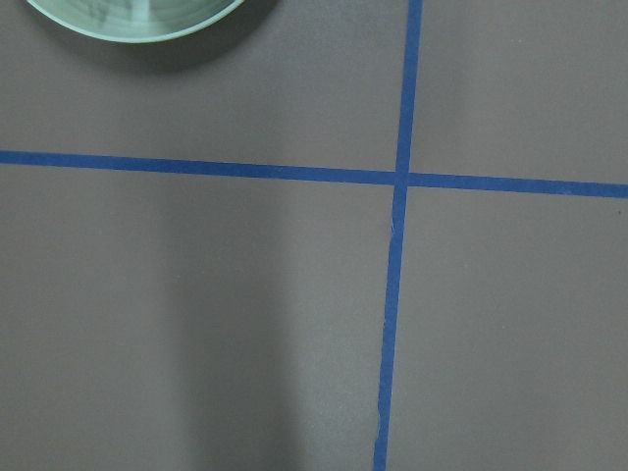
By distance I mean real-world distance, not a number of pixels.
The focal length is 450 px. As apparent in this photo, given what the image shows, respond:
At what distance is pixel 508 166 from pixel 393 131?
0.090 metres

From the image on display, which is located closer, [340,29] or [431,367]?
[340,29]

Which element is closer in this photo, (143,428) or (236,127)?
(236,127)

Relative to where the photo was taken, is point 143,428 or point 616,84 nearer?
point 616,84

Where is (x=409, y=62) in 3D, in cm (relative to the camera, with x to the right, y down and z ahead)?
(7.1, -12.7, 33.6)

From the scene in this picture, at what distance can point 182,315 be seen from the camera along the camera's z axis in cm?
36.1

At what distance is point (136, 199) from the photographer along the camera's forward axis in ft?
1.158

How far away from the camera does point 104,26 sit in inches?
12.53

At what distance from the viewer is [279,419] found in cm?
36.7

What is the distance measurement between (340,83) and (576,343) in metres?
0.272

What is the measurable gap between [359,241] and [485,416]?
173 mm

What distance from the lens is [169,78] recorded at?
0.342m

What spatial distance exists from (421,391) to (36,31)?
407 millimetres

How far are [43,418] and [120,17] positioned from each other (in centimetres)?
32.4

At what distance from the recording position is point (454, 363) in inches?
14.09

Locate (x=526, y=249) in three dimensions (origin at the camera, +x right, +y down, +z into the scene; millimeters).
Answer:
(163, 12, 347)

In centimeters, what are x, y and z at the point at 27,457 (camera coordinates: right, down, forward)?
(-24.0, 18.8, 37.7)

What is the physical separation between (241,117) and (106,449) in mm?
294

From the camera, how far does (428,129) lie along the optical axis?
340 millimetres

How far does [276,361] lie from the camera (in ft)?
1.189

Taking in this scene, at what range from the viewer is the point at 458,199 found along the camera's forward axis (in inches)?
13.58
